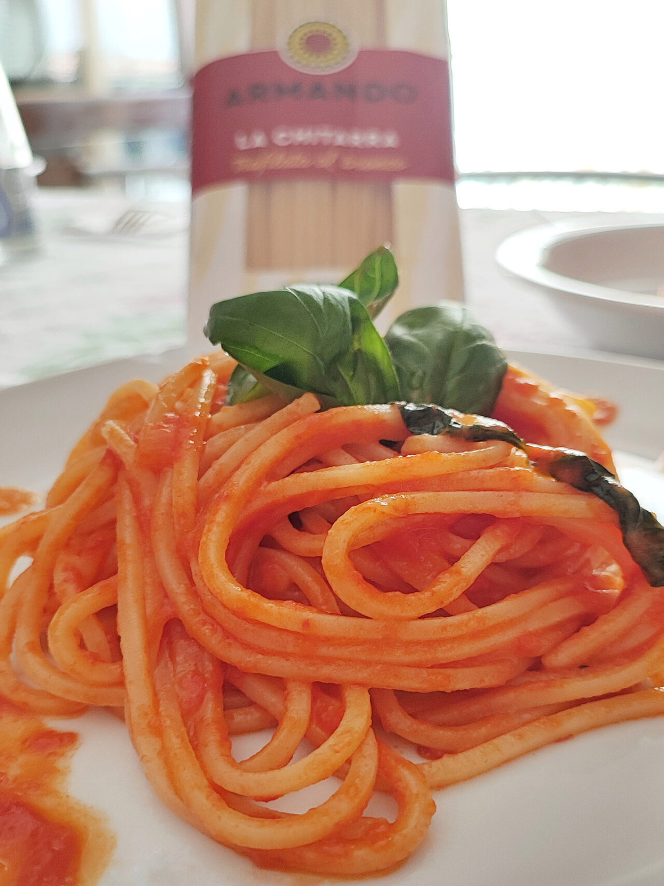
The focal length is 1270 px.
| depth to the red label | 0.441m |
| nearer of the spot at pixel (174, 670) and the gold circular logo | The spot at pixel (174, 670) |
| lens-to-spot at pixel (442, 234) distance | 0.456m |
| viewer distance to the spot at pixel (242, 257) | 0.447m |
